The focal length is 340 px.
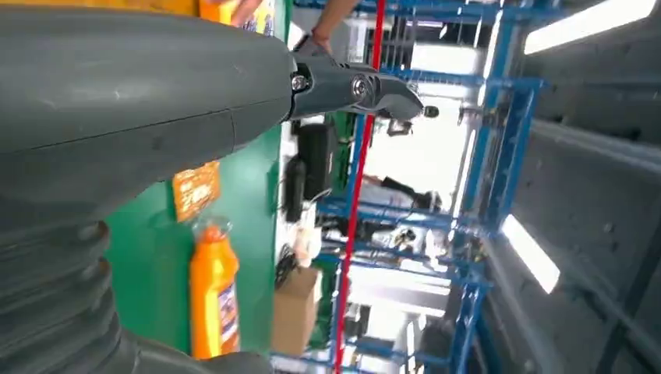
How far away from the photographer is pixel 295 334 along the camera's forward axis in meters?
1.064

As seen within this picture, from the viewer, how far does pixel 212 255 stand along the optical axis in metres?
0.527

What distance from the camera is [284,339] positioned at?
1.071 m

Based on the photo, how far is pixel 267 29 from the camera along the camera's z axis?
701 mm

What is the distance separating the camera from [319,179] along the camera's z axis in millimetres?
1073
